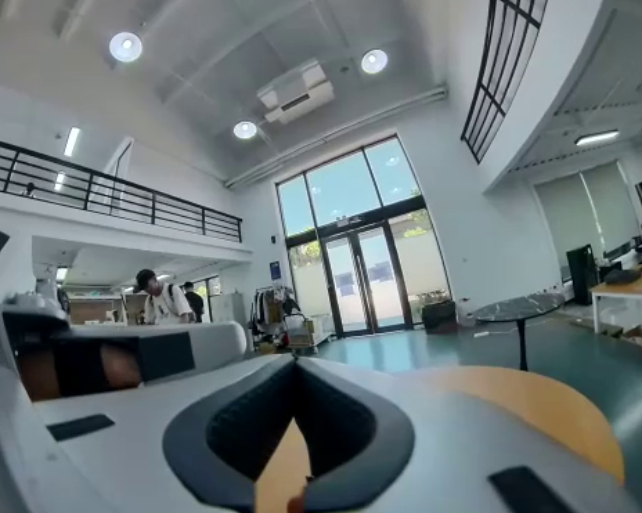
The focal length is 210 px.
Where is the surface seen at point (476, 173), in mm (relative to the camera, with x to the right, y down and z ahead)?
(2983, -1552, 3407)

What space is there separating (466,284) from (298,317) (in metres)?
3.136

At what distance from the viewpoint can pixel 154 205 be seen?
10.221ft

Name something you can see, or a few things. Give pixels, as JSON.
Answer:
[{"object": "table", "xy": [544, 415]}]

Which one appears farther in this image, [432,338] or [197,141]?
[197,141]

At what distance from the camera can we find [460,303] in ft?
10.750

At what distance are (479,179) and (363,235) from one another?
8.261ft

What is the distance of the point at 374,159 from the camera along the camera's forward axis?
441.1 centimetres

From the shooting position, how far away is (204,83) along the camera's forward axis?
3.064m

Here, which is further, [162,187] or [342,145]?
[342,145]

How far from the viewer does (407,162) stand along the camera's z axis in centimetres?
413.1

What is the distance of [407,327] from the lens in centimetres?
390.2

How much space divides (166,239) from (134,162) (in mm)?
1824

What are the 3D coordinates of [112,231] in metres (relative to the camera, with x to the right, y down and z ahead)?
(-3.024, -0.371, 2.198)

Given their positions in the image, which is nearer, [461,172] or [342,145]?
[461,172]

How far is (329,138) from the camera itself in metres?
4.334

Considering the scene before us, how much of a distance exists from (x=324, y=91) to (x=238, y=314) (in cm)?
523.7

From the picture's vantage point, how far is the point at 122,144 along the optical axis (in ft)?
9.527
